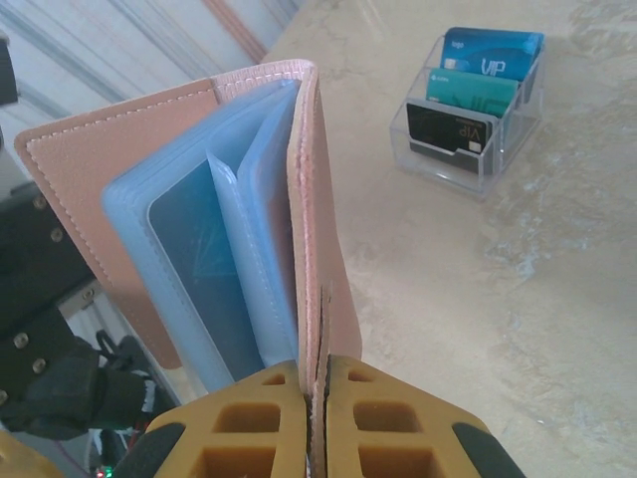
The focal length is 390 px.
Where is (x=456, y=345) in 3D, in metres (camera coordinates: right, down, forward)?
(0.112, 0.086, 0.311)

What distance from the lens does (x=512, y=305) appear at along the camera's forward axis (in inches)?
11.86

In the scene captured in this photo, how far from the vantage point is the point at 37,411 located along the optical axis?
0.35 m

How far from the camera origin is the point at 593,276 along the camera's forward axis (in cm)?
28.0

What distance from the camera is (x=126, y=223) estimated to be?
0.07 meters

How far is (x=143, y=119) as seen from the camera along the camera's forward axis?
111 millimetres

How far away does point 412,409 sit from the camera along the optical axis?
6.9cm

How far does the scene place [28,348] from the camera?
157mm

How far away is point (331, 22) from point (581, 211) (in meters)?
0.48

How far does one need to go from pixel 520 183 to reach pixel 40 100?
62.6 centimetres

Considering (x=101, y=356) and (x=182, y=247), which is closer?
(x=182, y=247)

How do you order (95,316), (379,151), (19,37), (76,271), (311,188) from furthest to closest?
(95,316) > (19,37) > (379,151) > (76,271) > (311,188)

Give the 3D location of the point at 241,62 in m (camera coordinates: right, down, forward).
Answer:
(-0.138, -0.321, 0.719)

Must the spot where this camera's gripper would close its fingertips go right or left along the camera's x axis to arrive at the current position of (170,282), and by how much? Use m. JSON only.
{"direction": "left", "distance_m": 0.029}

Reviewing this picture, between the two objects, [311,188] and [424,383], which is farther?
[424,383]

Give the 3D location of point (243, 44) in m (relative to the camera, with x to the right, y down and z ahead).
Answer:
(-0.132, -0.349, 0.709)

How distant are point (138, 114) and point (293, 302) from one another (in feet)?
0.23

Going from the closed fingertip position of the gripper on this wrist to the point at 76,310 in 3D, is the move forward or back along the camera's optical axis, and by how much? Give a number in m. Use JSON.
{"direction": "forward", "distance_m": 0.087}

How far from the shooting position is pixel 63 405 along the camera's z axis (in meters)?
0.36

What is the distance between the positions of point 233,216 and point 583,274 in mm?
300

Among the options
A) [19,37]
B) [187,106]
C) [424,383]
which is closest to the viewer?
[187,106]

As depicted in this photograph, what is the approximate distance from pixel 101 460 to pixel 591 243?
558 millimetres

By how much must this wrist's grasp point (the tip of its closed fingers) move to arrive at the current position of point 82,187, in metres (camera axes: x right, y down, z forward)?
(-0.069, -0.048, 0.020)

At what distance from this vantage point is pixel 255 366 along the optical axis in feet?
0.33

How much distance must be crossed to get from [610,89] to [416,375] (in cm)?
29.2

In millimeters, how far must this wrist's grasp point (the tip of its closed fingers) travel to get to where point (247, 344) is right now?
20

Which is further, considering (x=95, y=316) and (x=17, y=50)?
(x=95, y=316)
